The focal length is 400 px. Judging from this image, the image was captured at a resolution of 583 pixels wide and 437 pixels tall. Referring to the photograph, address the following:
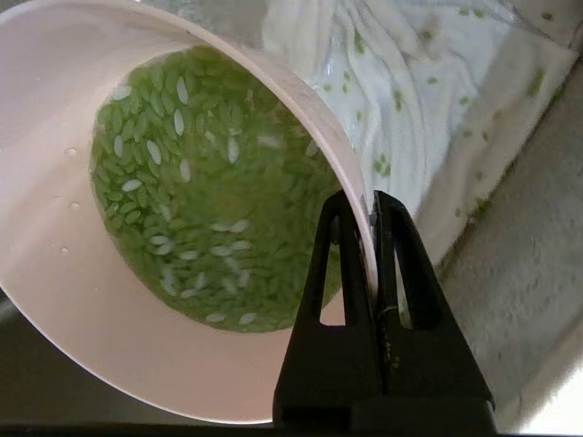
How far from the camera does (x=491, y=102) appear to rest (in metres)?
0.327

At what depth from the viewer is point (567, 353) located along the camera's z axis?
0.160 m

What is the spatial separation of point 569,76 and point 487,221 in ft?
0.422

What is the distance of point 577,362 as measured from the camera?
154 mm

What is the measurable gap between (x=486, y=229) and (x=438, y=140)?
90 millimetres

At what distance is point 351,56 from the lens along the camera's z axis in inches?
13.95

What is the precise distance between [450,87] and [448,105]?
1.5 centimetres

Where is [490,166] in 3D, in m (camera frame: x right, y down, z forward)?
(0.173, -0.046, 0.339)

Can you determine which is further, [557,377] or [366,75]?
[366,75]

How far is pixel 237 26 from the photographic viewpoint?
0.385m

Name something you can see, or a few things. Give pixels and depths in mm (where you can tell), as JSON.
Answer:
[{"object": "bowl", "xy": [36, 257]}, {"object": "crumpled white cloth", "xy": [423, 89], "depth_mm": 349}]

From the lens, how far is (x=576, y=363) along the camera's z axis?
154mm

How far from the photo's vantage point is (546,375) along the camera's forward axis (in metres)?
0.167

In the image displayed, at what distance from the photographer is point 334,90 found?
0.365 m

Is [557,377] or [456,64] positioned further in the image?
[456,64]

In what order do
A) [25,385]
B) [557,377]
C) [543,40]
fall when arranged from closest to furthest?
[557,377]
[543,40]
[25,385]

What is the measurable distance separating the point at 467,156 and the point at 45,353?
1.451 ft

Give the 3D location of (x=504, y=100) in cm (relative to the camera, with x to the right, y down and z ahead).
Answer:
(17.7, -9.8, 32.2)
